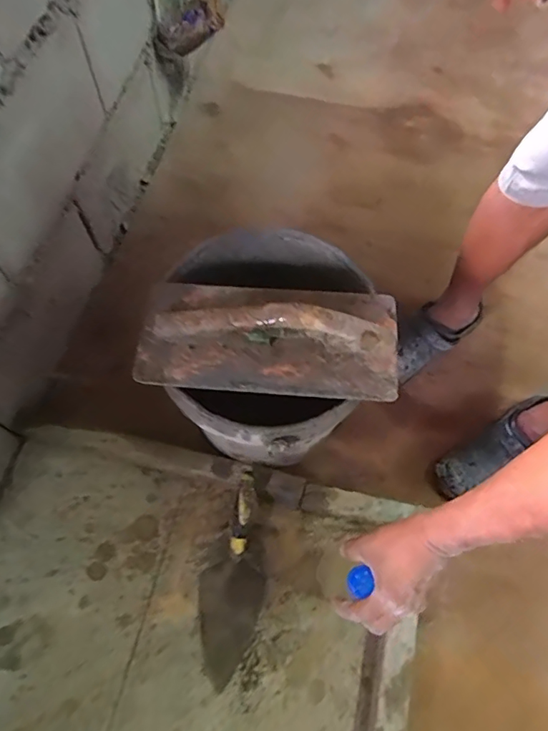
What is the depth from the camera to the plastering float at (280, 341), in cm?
59.7
